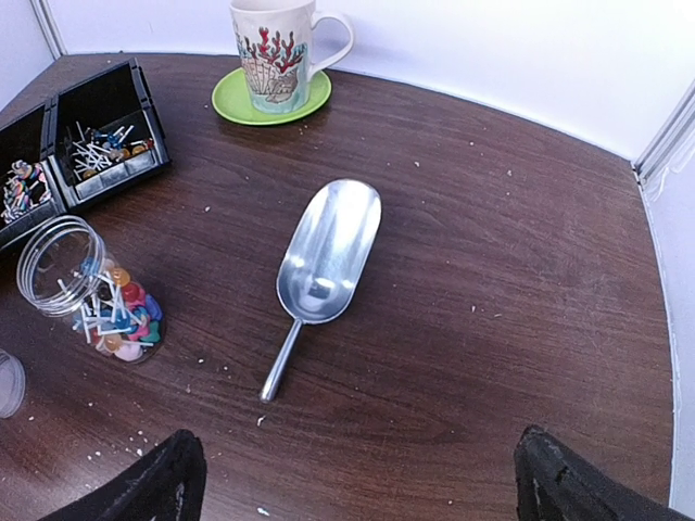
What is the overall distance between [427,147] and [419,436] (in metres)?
0.307

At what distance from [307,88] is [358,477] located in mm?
408

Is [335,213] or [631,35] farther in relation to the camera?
[631,35]

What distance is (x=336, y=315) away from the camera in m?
0.270

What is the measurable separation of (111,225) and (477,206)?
38.2 centimetres

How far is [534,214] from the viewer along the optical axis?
0.367 metres

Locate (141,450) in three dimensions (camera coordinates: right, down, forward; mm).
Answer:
(-161, 147, 223)

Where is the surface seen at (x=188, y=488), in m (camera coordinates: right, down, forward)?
(-0.046, 0.065, 0.082)

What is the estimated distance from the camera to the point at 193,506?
82 mm

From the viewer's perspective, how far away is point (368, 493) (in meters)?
0.224

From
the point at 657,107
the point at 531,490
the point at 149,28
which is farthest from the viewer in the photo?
the point at 149,28

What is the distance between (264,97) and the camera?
39.2 centimetres

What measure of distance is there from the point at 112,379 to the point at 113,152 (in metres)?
0.264

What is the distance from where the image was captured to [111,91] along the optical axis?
0.371 m

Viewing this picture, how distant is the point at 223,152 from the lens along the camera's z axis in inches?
15.15

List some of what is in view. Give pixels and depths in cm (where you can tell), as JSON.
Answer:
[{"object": "metal scoop", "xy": [327, 255], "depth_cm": 27.1}, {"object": "candies", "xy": [121, 319], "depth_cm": 22.0}, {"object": "open clear jar", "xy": [76, 282]}]

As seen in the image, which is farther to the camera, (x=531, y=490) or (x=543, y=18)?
(x=543, y=18)

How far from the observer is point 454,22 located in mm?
399
